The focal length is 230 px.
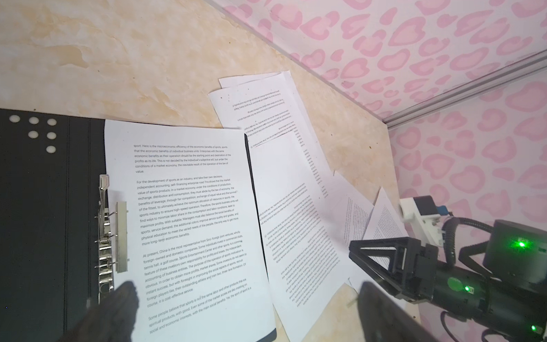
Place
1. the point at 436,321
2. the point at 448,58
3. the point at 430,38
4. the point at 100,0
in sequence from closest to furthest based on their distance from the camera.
1. the point at 100,0
2. the point at 430,38
3. the point at 448,58
4. the point at 436,321

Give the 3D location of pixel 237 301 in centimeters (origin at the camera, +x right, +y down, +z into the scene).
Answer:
(-5.4, 17.1, 32.5)

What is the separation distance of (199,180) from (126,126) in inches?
4.57

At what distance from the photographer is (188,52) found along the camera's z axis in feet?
1.202

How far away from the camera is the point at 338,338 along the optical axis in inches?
17.52

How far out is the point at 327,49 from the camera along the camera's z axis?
0.588 meters

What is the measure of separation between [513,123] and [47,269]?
967 millimetres

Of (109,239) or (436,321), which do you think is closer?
(109,239)

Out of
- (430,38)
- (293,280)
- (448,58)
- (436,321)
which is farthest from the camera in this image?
(436,321)

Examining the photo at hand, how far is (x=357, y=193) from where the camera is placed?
606mm

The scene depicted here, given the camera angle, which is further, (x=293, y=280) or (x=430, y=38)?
(x=430, y=38)

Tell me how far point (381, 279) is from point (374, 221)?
11.06 inches

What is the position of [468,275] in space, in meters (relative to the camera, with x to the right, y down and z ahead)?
(0.247, 0.124, 0.336)

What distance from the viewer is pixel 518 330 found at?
305mm

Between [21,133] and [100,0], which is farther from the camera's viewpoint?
[100,0]

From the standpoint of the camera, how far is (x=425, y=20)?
1.757 ft

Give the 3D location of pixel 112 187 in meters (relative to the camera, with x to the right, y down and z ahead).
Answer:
(-0.190, 0.018, 0.249)

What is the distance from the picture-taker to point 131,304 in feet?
0.281

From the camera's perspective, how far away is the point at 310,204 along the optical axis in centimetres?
47.8

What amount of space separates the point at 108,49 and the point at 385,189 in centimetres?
72.0

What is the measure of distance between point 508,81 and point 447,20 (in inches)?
11.21

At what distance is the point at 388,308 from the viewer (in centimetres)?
8.3

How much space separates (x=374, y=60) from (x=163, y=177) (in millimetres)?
596
